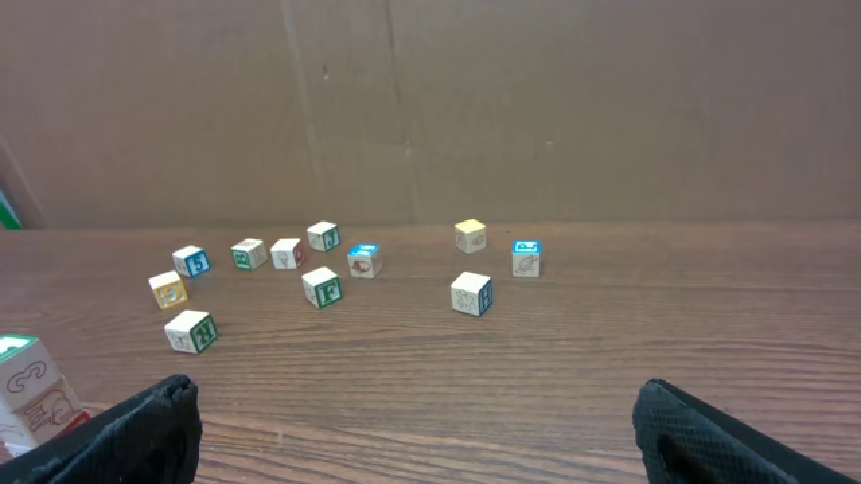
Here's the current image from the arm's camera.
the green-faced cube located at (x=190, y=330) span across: 1.8 inches
